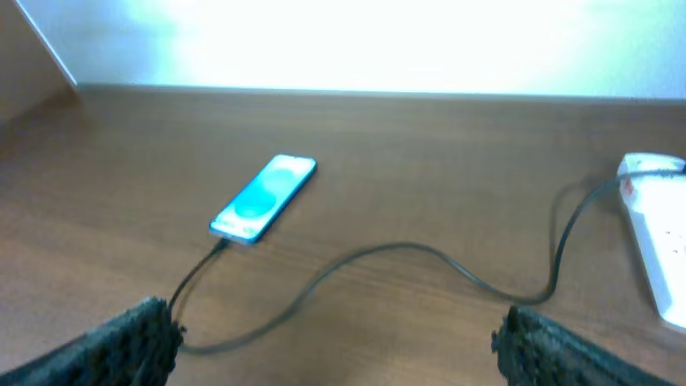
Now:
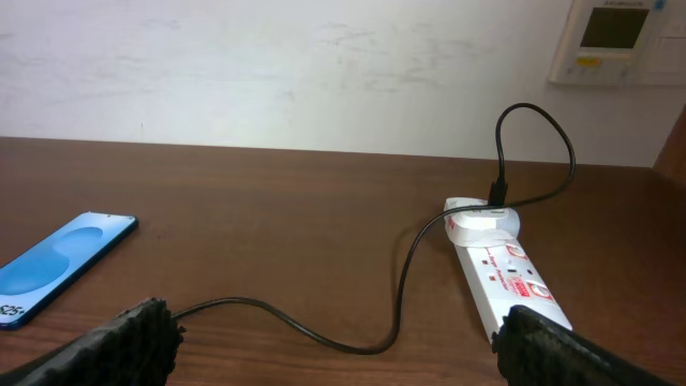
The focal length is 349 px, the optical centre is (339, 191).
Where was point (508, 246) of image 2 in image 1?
out of view
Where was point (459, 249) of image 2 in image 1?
[634, 214]
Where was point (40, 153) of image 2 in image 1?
[234, 101]
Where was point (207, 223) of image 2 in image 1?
[372, 169]
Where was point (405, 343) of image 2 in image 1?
[562, 299]
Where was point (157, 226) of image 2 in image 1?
[331, 170]
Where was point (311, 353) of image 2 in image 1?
[471, 293]
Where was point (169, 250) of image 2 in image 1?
[345, 192]
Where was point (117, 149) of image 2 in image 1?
[288, 95]
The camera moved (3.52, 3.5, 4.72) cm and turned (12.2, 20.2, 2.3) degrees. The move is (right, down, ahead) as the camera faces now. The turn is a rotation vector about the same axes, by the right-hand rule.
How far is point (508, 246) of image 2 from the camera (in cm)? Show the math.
In image 1: out of view, so can't triangulate
Depth by eye: about 36.4 cm
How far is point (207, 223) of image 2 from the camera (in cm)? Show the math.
In image 1: (372, 169)
Lens distortion: small
Corrected for the turn = (372, 169) rotated by (-12.2, -20.2, -2.3) degrees = (247, 246)
Disparity in x = 247 - 207 = 40 px
Pixels from centre = 247 - 339 = -92 px
Depth = (focal length * move right - pixels from centre * move ahead) / disparity = (349 * 3.52 - (-92) * 4.72) / 40 = (1228.48 - (-434.24)) / 40 = 1662.72 / 40 = 41.6 cm
